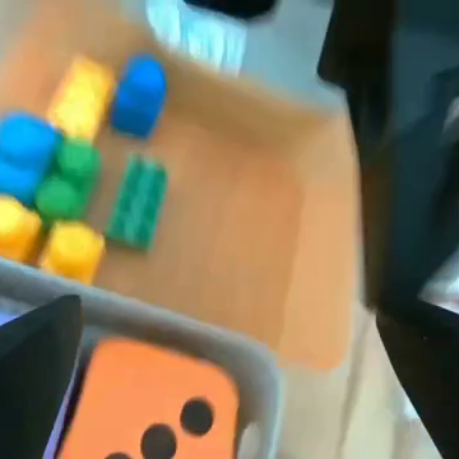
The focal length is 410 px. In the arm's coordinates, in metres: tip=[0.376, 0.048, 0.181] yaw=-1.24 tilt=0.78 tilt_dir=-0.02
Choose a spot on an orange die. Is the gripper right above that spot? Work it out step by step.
Orange die: pixel (148, 409)
Spot straight below the gripper: (148, 342)
Error right in the image ≈ 0.001 m
Error up in the image ≈ -0.029 m
Image right, in the arm's axes = (cos(yaw), sin(yaw)) = (cos(-1.24), sin(-1.24)) = (0.325, -0.946)
Image up, in the arm's axes = (-sin(yaw), cos(yaw)) = (0.946, 0.325)
Move = error right * image right + error up * image up = 0.001 * (0.325, -0.946) + (-0.029) * (0.946, 0.325) = (-0.027, -0.010) m
Goal = tip + move = (0.376, 0.048) + (-0.027, -0.010) = (0.349, 0.038) m
Length of the move = sqrt((-0.027)^2 + (-0.010)^2) = 0.029 m
Lined up (within 0.02 m)? 0.029 >= 0.02, so no
